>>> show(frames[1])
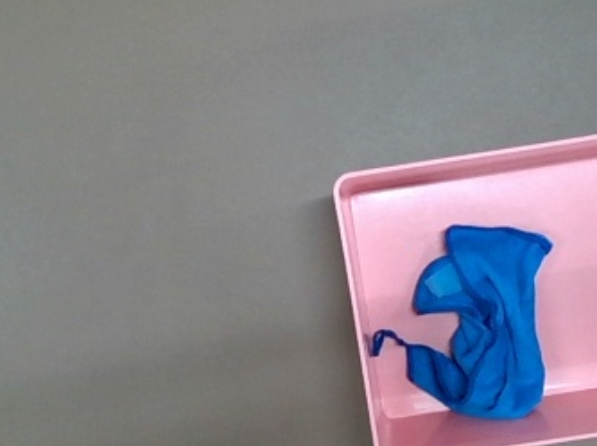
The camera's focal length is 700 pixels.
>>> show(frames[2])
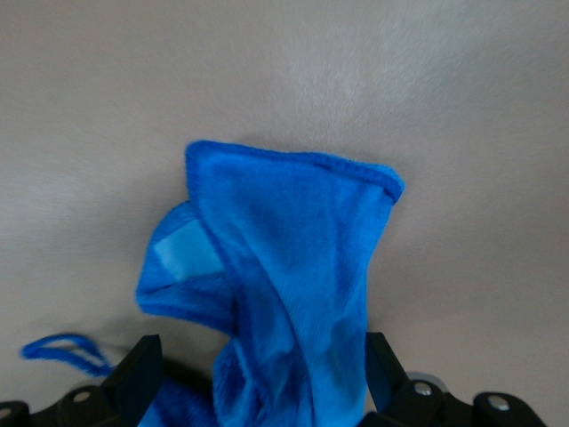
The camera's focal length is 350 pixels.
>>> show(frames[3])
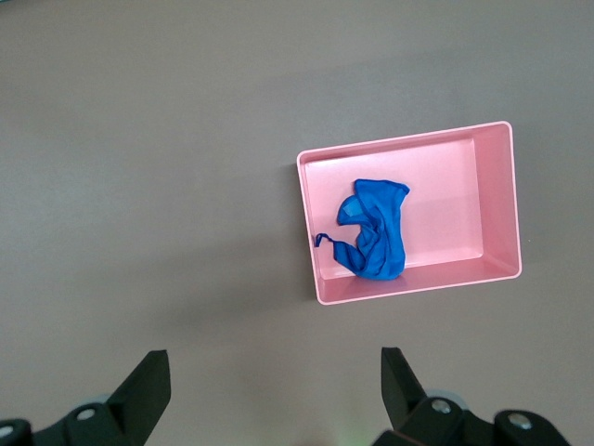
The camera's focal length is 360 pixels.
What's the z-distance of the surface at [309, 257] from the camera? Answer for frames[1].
About 64.9 centimeters
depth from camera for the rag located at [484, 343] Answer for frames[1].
About 60.7 centimeters
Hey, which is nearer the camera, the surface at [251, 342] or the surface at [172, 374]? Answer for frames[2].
The surface at [251, 342]
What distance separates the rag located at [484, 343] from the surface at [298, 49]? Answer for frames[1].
About 31.3 centimeters
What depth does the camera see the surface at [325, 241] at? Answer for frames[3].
About 65.7 centimeters
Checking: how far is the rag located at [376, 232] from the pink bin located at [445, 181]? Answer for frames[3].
About 15.5 centimeters
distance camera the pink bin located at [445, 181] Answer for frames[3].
About 63.7 centimeters
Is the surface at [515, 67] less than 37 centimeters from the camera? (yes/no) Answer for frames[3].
No
